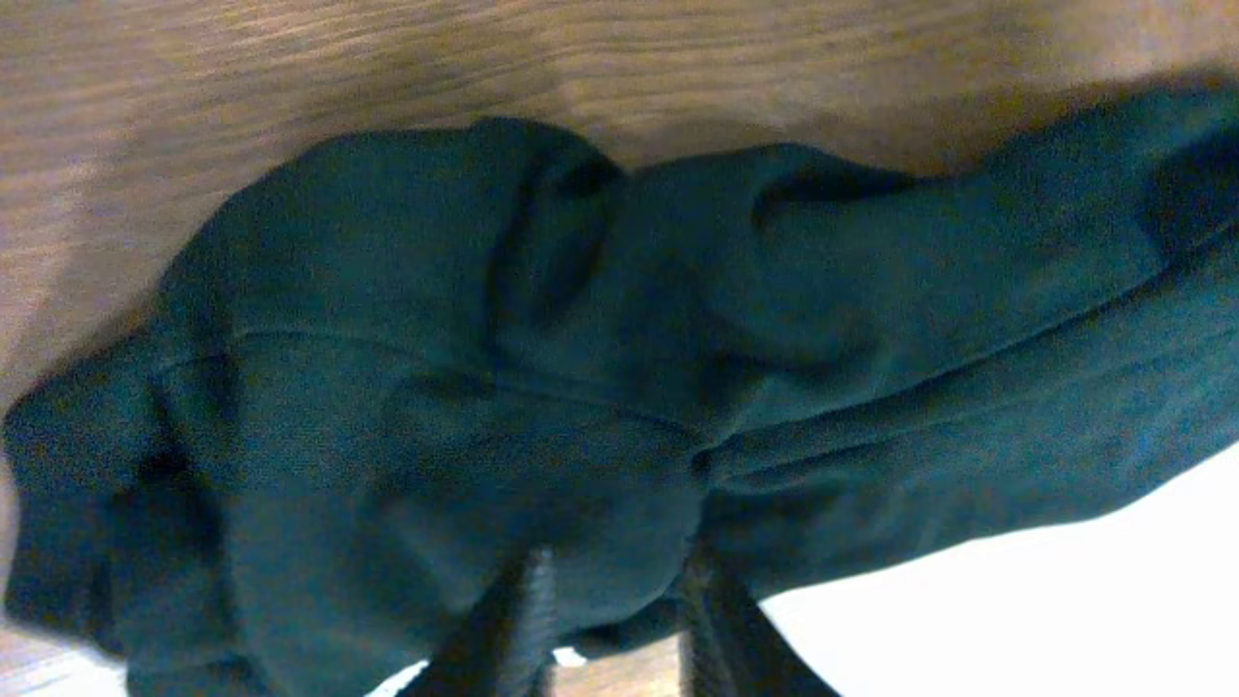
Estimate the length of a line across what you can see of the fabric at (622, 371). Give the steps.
Physical size ≈ 17.7 cm
Opposite edges: (614, 166), (634, 645)
Size in pixels = √((634 − 614)² + (645 − 166)²) = 479 px
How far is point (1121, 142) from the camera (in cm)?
23.5
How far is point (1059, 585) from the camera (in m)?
0.292
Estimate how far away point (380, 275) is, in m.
0.190
